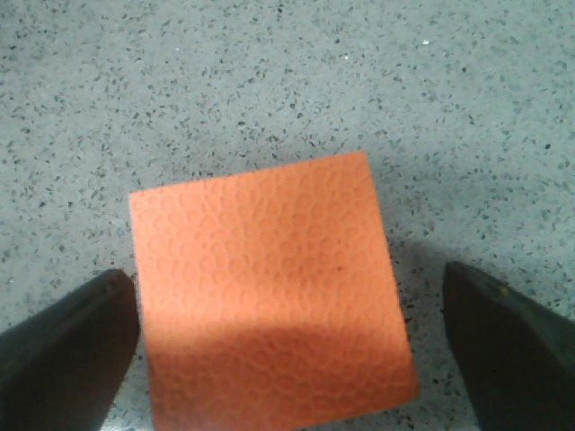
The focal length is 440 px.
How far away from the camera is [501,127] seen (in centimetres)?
18.1

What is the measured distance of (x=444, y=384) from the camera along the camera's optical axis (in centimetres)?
15.3

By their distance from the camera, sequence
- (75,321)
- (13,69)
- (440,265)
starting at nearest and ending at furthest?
(75,321), (440,265), (13,69)

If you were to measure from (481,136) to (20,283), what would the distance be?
18.4 cm

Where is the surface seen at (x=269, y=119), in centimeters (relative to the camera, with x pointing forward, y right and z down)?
(18.0, -0.8, -3.1)

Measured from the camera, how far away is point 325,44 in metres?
0.191

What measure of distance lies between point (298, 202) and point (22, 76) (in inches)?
5.72

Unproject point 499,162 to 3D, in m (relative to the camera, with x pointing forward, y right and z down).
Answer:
(0.177, 0.084, -0.013)

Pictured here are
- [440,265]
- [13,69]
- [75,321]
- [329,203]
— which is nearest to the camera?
[75,321]

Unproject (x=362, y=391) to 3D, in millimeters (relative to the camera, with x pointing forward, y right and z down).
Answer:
(95, 16, 42)

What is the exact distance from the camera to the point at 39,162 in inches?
6.81

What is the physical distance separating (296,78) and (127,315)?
123mm

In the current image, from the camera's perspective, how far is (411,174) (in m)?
0.175

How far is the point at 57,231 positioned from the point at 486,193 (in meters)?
0.164

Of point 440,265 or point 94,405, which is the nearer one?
point 94,405

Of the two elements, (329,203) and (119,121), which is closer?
(329,203)

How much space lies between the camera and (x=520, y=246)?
0.167 m

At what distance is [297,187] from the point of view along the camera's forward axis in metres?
0.108

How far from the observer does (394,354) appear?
0.319ft

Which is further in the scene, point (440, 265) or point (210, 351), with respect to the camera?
point (440, 265)

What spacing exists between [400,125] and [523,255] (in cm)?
6.8

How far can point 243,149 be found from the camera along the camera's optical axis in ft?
0.579

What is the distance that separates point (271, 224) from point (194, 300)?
0.025 metres
